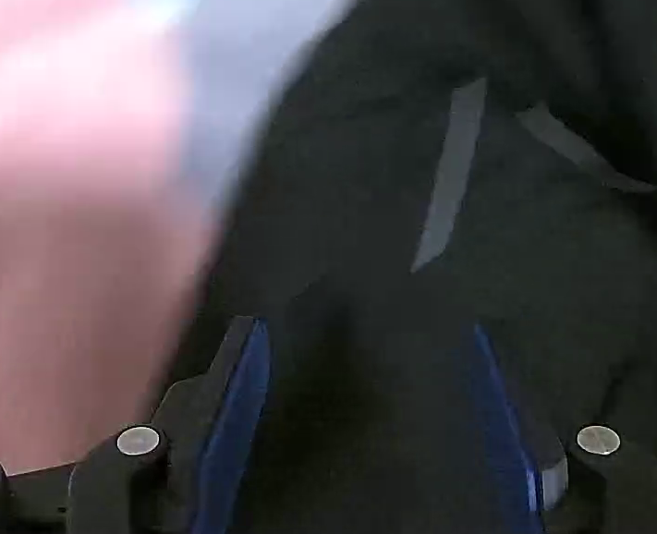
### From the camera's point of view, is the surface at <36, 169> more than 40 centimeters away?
No

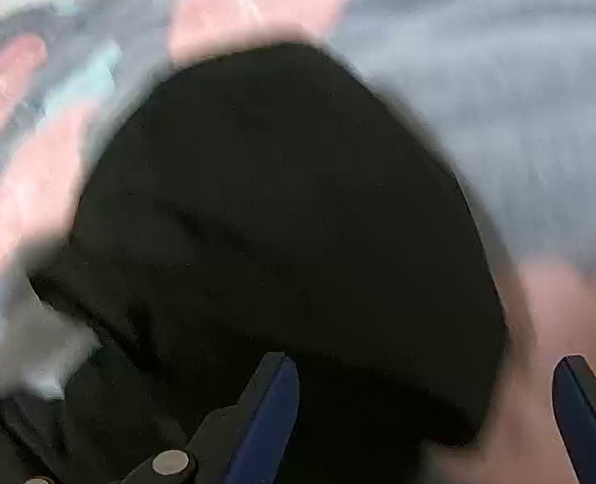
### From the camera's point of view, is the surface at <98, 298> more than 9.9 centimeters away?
Yes

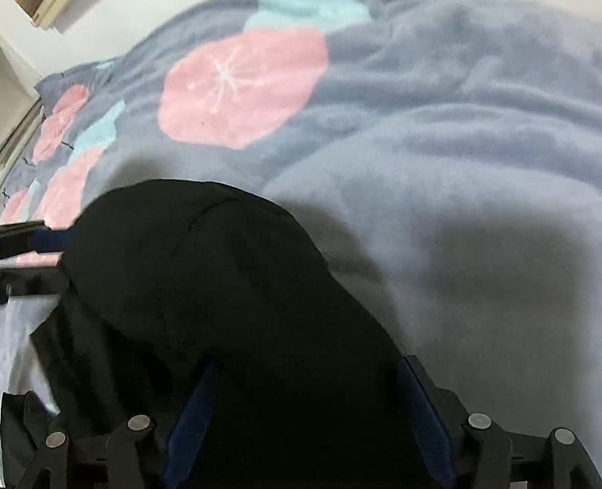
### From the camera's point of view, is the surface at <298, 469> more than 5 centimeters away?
Yes

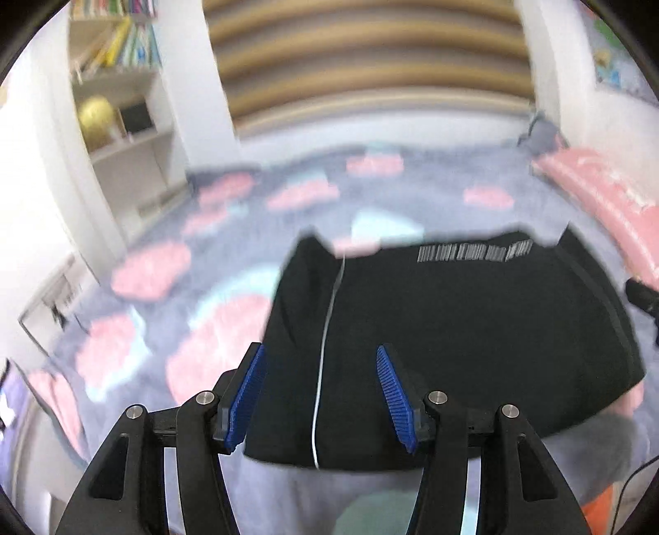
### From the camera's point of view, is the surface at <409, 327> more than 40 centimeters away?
No

